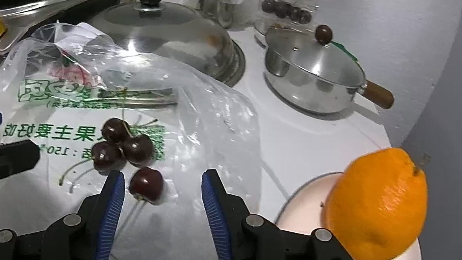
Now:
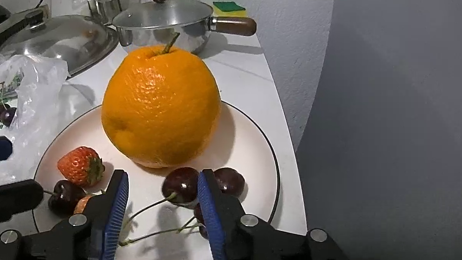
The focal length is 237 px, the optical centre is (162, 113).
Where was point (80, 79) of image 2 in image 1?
hidden
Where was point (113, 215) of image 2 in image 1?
on the gripper
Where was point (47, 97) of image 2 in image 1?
[247, 160]
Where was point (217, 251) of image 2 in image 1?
on the gripper
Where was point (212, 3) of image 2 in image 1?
hidden
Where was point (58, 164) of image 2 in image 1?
out of view
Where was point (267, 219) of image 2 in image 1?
out of view
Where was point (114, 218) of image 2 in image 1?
on the gripper
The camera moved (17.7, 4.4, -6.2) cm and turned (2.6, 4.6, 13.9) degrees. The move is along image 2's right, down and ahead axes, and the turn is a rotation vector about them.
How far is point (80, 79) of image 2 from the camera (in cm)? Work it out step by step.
Match in image 1: hidden, so can't triangulate
Depth by eye ≈ 35.7 cm
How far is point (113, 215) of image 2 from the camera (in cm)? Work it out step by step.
Match in image 1: it moves with the camera, so can't triangulate
Depth by eye ≈ 8.7 cm
